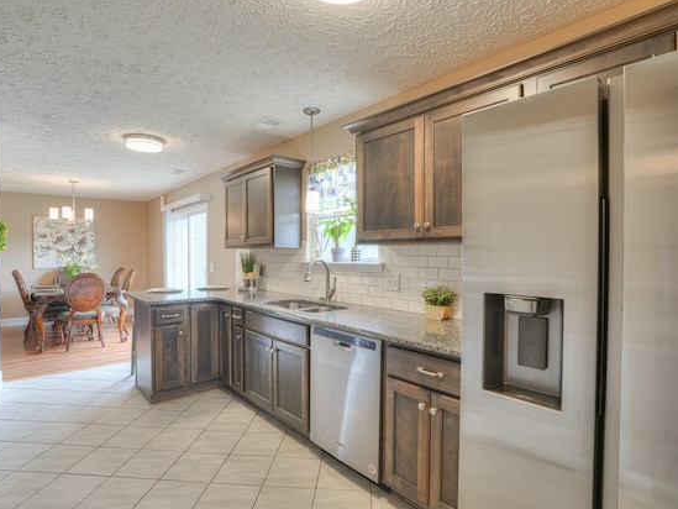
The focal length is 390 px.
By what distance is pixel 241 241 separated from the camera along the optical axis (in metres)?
4.03

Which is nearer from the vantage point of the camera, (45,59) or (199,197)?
(45,59)

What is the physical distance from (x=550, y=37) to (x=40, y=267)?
8.69 metres

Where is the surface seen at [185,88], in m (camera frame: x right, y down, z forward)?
(-1.07, -1.16, 2.73)

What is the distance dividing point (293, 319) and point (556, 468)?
174cm

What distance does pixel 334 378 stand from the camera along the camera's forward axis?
91.6 inches

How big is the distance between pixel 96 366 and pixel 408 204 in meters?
4.24

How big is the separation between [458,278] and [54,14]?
2542 mm

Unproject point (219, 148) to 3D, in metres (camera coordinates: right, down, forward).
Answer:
(-1.34, -1.18, 4.34)

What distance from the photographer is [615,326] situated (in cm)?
116

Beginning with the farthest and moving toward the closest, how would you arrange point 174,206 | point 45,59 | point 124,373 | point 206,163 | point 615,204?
point 174,206 > point 206,163 > point 124,373 > point 45,59 > point 615,204

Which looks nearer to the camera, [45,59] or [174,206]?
[45,59]

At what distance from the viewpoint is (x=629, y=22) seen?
146cm

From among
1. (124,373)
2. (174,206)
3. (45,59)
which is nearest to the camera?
(45,59)

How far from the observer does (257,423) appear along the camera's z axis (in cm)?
299

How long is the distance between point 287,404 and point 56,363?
11.7 feet

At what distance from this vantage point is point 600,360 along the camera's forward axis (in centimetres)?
119

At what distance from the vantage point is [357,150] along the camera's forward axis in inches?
104

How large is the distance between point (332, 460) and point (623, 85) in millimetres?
2377

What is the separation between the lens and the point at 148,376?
3424 millimetres

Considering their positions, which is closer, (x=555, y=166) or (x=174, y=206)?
(x=555, y=166)

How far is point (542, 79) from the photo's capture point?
1748 mm

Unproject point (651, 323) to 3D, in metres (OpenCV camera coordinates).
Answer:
(0.86, 0.19, 1.07)
